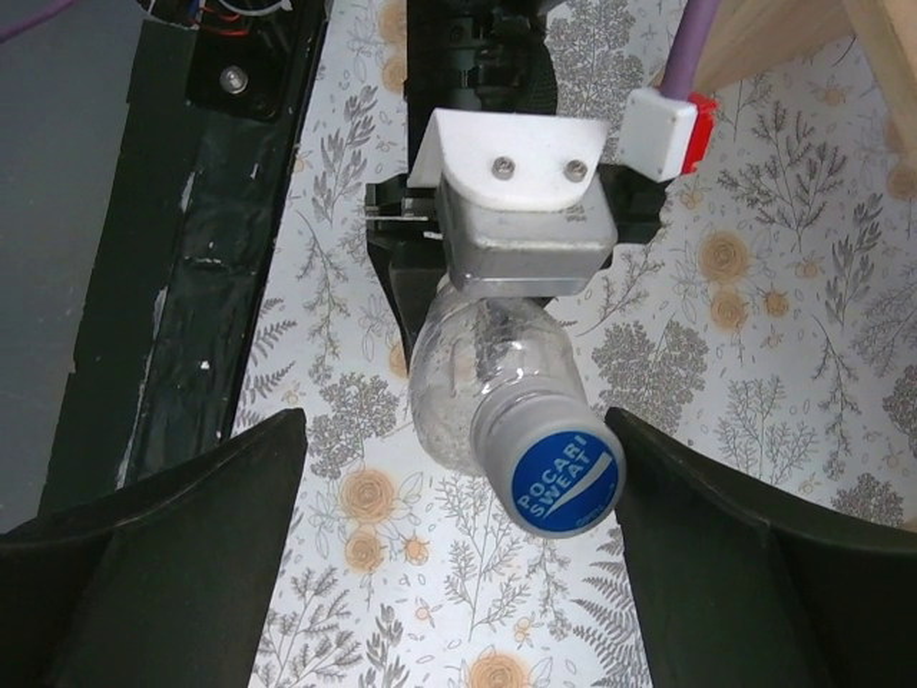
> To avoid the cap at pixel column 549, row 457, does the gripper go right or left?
Left.
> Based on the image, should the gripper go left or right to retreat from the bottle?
Left.
